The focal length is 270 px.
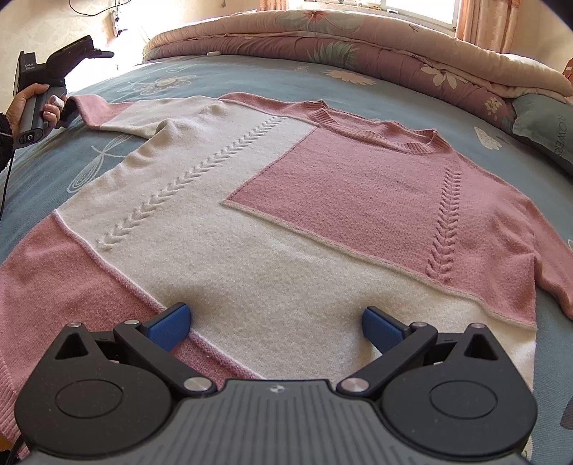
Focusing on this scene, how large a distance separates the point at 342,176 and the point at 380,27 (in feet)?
2.386

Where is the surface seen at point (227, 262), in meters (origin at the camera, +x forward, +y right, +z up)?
(0.170, -0.032, -0.011)

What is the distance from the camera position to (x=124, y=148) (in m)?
0.288

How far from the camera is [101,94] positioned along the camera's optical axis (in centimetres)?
52.9

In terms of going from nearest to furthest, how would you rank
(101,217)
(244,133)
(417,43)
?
(101,217)
(244,133)
(417,43)

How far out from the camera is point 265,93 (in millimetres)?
426

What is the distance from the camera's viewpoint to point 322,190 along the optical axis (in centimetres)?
22.8

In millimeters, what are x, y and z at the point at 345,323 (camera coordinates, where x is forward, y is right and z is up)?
(144, 38, -43)

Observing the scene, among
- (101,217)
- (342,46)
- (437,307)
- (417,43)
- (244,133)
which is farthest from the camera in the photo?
(342,46)

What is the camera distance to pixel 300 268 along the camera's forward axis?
169 mm

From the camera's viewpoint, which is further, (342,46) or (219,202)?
(342,46)

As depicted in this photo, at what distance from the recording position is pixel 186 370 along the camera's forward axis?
2.48 inches

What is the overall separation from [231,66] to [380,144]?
1.914ft

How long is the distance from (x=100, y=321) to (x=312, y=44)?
0.943 meters

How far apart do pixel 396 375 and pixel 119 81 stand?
3.201ft

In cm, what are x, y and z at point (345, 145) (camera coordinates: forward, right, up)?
(29.5, 8.0, 12.1)

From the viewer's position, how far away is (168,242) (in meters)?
0.179

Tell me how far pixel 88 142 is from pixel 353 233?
398 millimetres

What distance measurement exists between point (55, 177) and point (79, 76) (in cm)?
162.3

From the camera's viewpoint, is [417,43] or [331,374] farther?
[417,43]

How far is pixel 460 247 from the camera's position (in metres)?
0.181

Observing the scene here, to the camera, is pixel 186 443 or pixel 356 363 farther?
pixel 356 363

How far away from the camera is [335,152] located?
27.9 centimetres
